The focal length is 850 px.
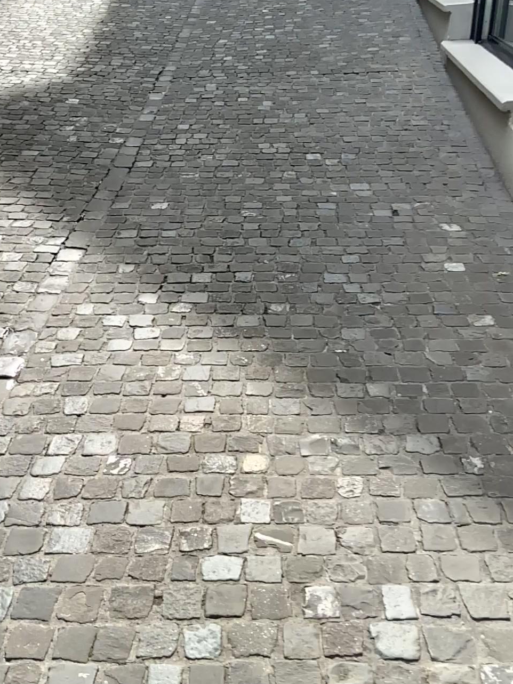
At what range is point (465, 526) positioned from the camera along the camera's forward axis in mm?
2245

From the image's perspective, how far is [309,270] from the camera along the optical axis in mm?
3676

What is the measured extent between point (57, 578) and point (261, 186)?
115 inches

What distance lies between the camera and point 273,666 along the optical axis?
6.11 feet

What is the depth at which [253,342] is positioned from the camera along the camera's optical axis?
3120 millimetres

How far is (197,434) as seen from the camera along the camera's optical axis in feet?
8.59

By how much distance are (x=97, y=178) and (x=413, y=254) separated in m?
1.90

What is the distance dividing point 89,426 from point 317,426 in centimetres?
70

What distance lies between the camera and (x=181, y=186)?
4.60m

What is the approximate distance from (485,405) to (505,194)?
203 centimetres

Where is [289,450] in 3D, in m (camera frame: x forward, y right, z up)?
(2.54, 0.10, -0.32)

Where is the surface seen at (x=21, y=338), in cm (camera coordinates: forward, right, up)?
(315, -87, 1)

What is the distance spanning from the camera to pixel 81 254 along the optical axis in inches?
151

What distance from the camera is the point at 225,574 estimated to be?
2.09m

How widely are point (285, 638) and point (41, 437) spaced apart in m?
1.04

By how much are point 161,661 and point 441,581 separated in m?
0.68

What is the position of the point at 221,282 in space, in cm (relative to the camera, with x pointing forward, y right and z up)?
(358, -15, 25)

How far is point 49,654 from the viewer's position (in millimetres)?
1890
